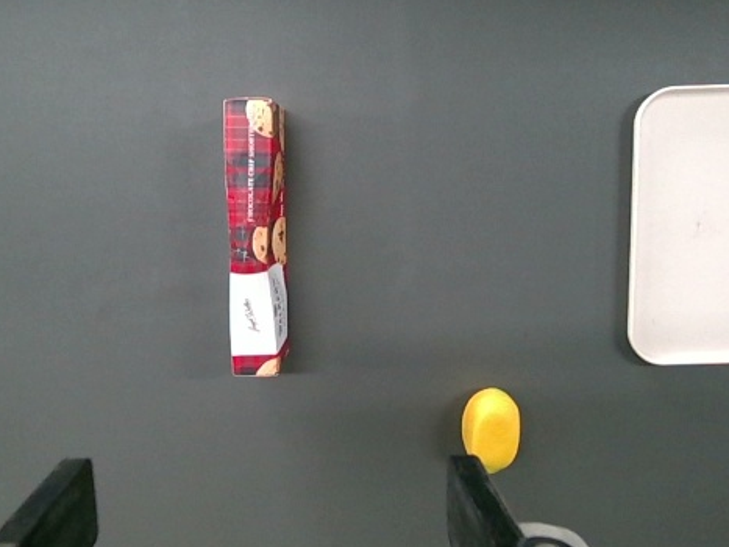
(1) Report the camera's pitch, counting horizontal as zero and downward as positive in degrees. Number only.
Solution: 82
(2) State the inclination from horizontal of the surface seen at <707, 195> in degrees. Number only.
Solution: 1
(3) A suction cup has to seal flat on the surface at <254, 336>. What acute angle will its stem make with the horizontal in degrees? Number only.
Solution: 85
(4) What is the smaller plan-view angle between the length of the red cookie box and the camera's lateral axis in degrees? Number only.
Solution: 89
